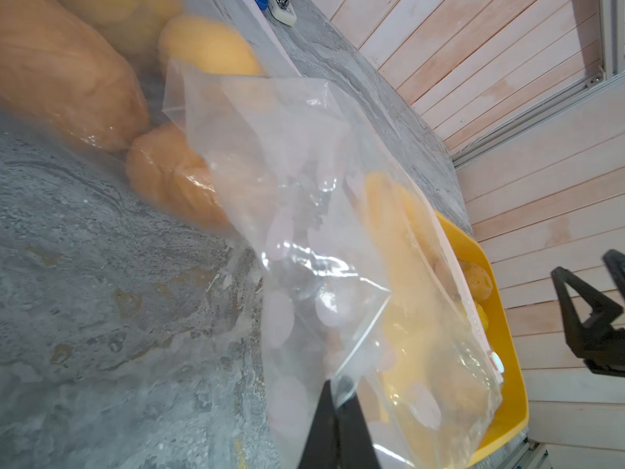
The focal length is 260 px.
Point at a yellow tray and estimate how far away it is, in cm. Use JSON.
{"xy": [513, 414], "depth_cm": 36.1}
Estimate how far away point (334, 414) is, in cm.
7.5
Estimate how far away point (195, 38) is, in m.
0.149
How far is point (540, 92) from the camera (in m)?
0.662
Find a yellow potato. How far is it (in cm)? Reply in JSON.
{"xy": [46, 67], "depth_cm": 11.6}
